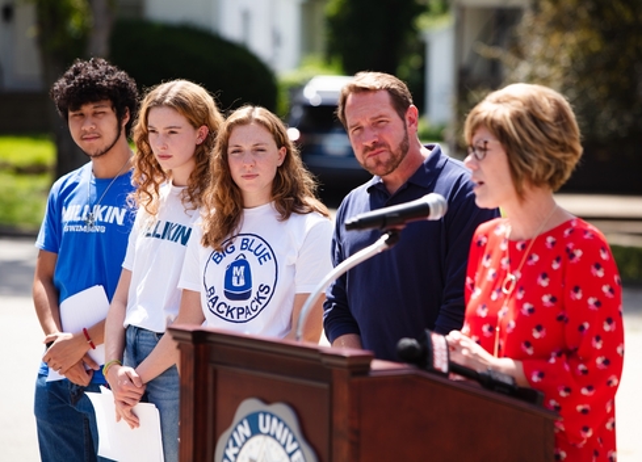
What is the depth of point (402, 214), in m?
4.438
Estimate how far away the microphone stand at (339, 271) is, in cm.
448.8
